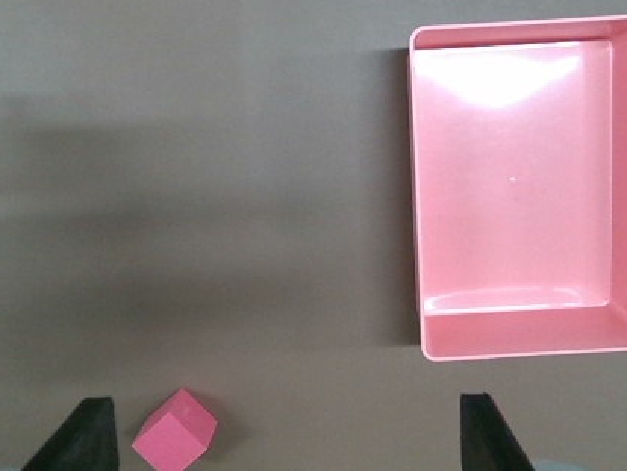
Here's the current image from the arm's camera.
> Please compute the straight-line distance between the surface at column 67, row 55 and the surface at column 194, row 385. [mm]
402 mm
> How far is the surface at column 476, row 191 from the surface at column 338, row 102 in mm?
182 mm
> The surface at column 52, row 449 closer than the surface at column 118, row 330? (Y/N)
Y
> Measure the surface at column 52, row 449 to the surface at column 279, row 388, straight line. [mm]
593 mm
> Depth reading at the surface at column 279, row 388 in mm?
706 mm
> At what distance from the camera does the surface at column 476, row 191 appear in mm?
646 mm
